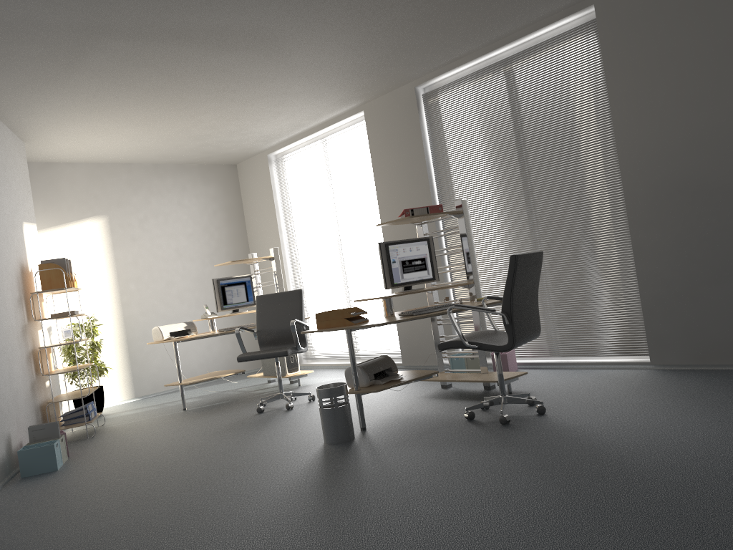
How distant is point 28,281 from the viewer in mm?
5957

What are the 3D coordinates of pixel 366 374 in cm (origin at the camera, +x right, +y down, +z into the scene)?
(0, 70, 447)

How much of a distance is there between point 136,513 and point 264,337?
285 centimetres

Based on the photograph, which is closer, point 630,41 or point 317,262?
point 630,41

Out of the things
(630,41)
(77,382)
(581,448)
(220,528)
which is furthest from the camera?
(77,382)

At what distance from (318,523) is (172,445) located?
96.6 inches

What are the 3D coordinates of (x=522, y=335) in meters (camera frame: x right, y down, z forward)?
(1.00, 0.39, 4.05)

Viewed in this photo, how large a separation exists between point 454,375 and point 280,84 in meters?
3.15

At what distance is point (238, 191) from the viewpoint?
9.20m

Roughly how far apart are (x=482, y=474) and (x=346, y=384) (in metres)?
1.34

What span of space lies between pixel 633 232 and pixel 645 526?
3.20 metres

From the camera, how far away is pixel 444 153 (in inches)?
253

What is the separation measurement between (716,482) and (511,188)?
370 cm

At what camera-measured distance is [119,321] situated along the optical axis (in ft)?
25.8

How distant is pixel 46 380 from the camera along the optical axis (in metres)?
6.07

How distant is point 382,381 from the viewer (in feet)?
14.9

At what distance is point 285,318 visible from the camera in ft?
19.9

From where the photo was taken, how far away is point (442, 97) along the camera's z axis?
20.9 feet

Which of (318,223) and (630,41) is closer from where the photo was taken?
(630,41)

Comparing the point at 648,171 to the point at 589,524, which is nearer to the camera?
the point at 589,524

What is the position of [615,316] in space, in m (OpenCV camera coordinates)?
(2.07, 0.35, 5.27)

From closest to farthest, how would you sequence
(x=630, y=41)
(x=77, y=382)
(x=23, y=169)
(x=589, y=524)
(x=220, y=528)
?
(x=589, y=524) → (x=220, y=528) → (x=630, y=41) → (x=23, y=169) → (x=77, y=382)

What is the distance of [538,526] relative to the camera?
241cm
